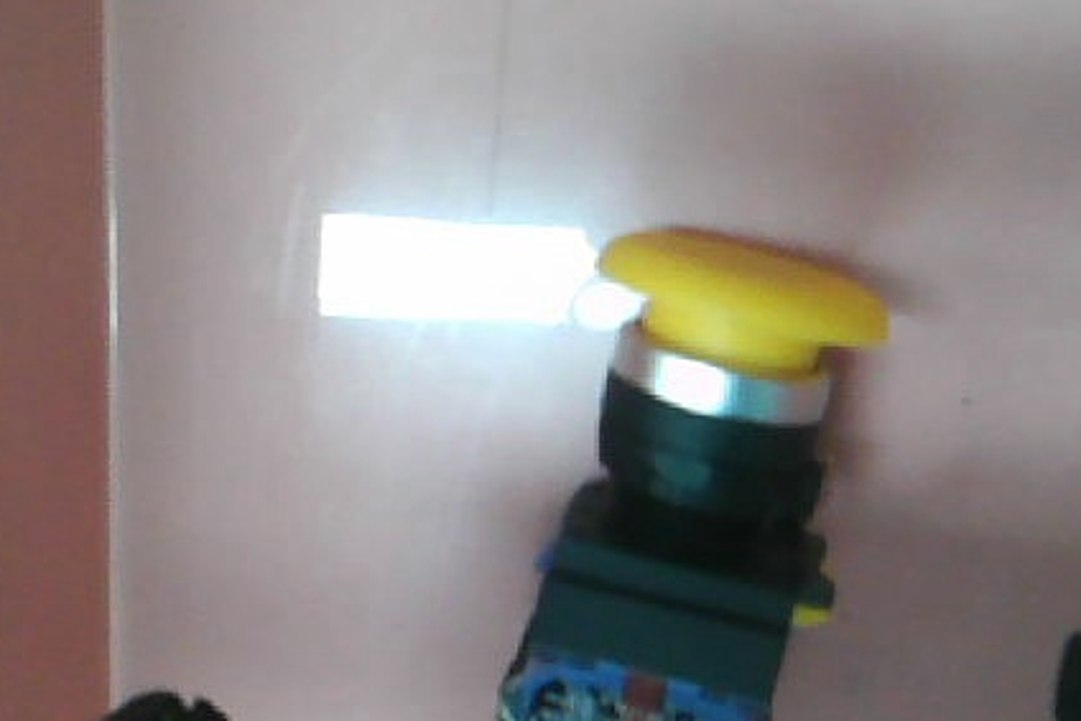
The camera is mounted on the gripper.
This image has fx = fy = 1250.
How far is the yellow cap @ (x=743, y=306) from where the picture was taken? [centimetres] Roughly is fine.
15 centimetres.

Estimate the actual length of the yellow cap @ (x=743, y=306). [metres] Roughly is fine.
0.04 metres.

